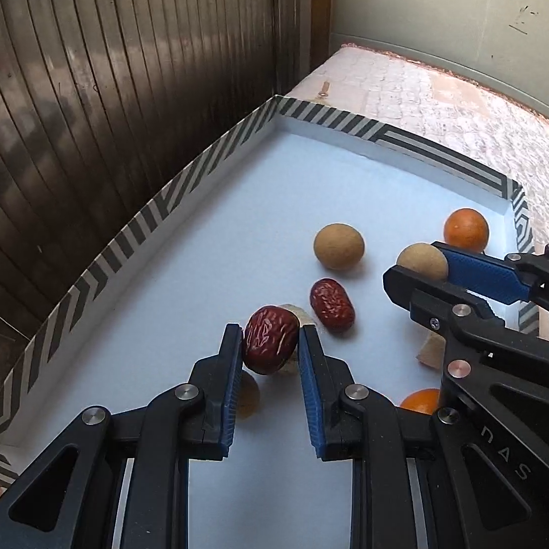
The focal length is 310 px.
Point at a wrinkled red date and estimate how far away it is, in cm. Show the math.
Location: (271, 331)
Endpoints: (253, 371), (284, 308)
Apparent size = sqrt((284 - 253)**2 + (371 - 308)**2) = 70 px
True size ~ 2.7 cm
Depth = focal length * true size / apparent size = 310 * 2.7 / 70 = 12.0 cm
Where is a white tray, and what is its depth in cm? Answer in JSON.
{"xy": [221, 245], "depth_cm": 18.7}
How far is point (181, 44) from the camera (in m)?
0.28
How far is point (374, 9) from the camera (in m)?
0.52
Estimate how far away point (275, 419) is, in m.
0.13
